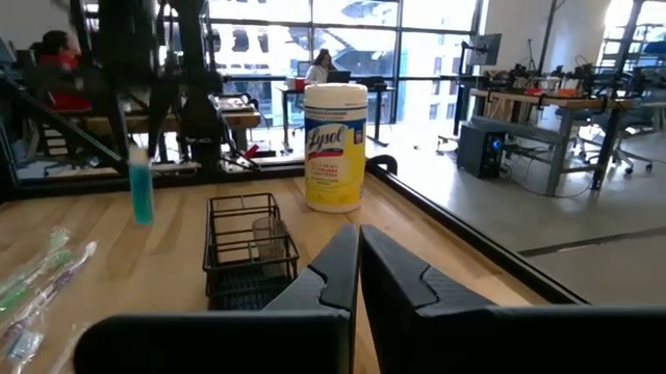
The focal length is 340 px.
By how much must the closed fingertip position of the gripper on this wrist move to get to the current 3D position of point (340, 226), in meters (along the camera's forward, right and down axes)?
(0.433, 0.004, 0.050)

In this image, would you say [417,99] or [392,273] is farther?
[417,99]

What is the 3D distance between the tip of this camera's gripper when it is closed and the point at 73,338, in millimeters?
348

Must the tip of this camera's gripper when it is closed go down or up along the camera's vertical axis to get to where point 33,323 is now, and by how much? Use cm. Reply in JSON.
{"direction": "down", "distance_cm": 11.8}

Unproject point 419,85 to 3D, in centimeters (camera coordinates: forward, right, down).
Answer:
(495.0, 129.1, -143.9)

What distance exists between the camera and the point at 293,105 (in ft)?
13.23

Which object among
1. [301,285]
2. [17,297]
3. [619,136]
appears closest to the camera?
[301,285]

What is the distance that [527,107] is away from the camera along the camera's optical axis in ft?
11.12

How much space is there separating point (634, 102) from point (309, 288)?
3.80 metres

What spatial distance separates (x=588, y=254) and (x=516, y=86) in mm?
1998

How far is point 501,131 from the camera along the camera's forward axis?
3.18 m

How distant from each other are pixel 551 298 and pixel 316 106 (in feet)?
1.32

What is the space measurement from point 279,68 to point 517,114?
2.84 meters

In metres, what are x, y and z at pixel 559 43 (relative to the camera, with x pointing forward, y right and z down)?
(3.483, 2.364, -1.463)

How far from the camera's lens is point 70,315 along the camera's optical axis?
34.2 centimetres

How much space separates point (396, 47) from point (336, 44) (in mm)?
868

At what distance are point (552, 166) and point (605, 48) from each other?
1.63 meters

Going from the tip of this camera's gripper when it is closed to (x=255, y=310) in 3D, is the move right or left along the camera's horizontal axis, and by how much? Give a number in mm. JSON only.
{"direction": "left", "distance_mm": 87}

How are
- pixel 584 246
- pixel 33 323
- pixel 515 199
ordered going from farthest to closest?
pixel 515 199, pixel 584 246, pixel 33 323

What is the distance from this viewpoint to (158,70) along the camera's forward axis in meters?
0.37

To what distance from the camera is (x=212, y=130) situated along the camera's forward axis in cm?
69.4

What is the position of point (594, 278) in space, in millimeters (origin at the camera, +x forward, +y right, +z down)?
(1847, 1448, 524)

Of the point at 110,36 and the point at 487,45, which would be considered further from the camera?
the point at 487,45

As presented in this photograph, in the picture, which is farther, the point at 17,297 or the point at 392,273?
the point at 17,297

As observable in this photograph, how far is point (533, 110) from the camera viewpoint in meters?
3.42

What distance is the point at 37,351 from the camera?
0.980 feet

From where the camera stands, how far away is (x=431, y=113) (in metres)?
5.09
